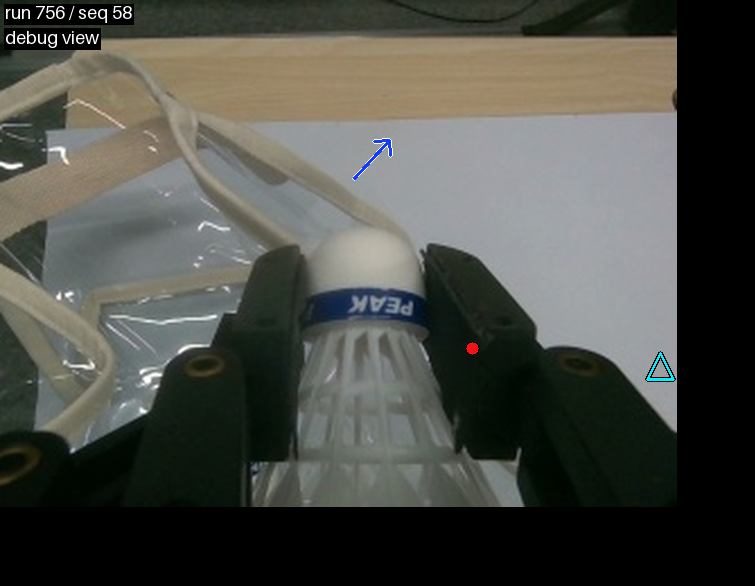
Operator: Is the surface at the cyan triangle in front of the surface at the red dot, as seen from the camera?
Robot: Nope
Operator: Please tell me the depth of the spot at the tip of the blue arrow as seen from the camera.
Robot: Around 36.3 cm
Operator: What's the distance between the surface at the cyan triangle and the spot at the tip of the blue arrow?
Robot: Around 24.1 cm
